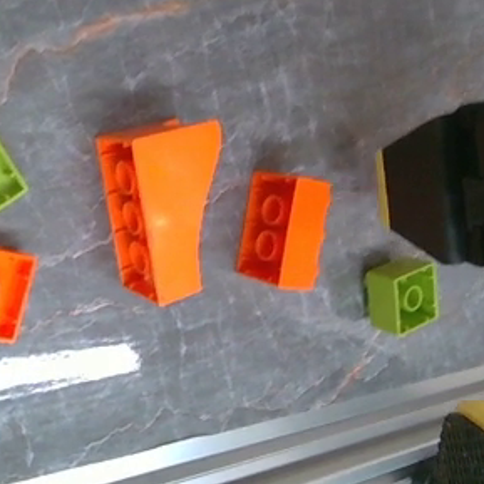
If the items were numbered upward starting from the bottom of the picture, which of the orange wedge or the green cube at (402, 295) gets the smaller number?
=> The green cube.
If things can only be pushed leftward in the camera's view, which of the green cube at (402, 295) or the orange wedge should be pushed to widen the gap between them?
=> The orange wedge.
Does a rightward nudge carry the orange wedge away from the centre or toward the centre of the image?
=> Toward the centre.
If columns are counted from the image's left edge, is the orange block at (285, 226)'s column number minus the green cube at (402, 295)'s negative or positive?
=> Negative.
